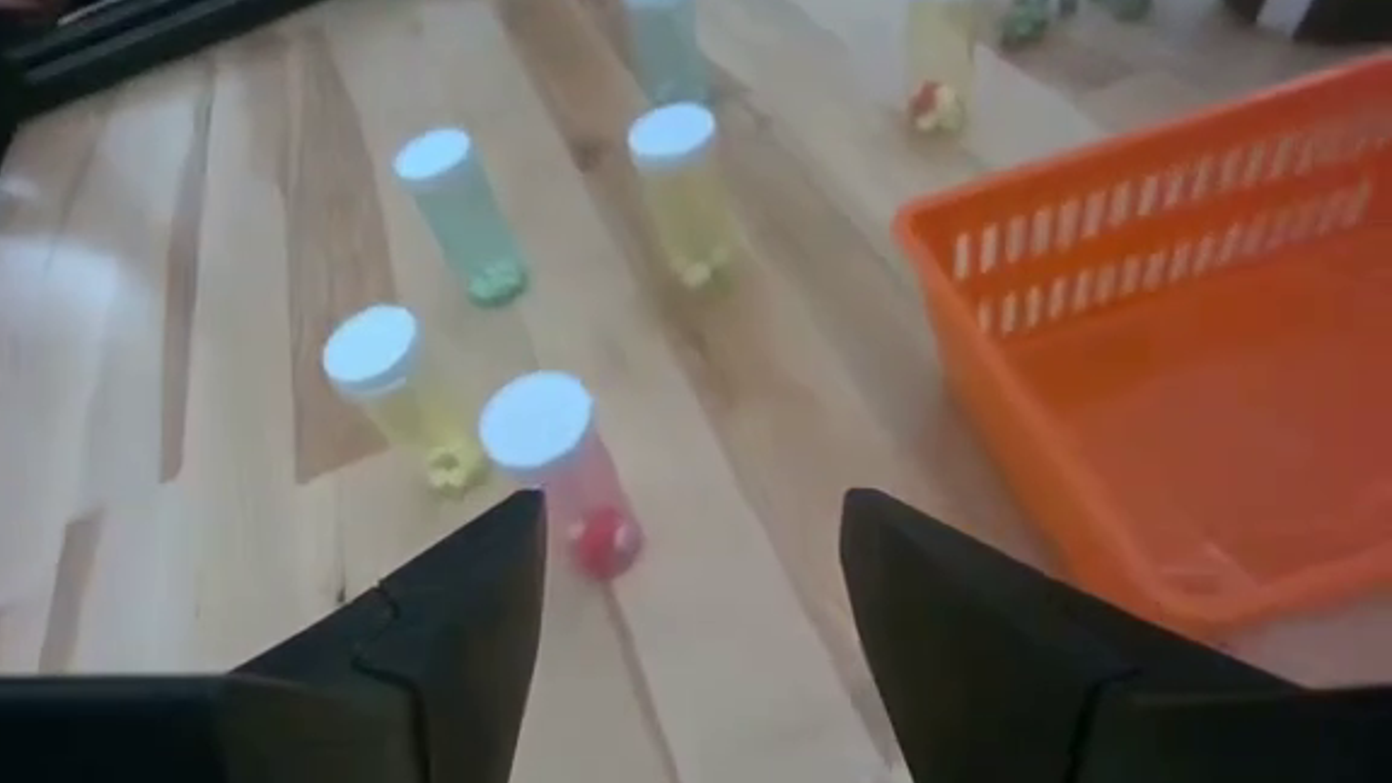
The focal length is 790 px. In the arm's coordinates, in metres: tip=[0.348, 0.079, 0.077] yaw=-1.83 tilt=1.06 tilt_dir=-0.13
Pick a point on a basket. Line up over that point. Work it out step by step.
Basket: at (1151, 404)
Spot straight below the gripper: (759, 720)
Offset right in the picture ≈ 0.111 m
Offset up in the picture ≈ 0.072 m
Picture right, in the arm's axes = (cos(yaw), sin(yaw)) = (cos(-1.83), sin(-1.83)) = (-0.256, -0.967)
Picture up, in the arm's axes = (-sin(yaw), cos(yaw)) = (0.967, -0.256)
Move = offset right × picture right + offset up × picture up = 0.111 × (-0.256, -0.967) + 0.072 × (0.967, -0.256) = (0.041, -0.126) m
Target = tip + move = (0.348, 0.079) + (0.041, -0.126) = (0.389, -0.047) m
Length of the move = √(0.041² + (-0.126)²) = 0.133 m
Already lined up (within 0.02 m)? 0.133 ≥ 0.02, so no
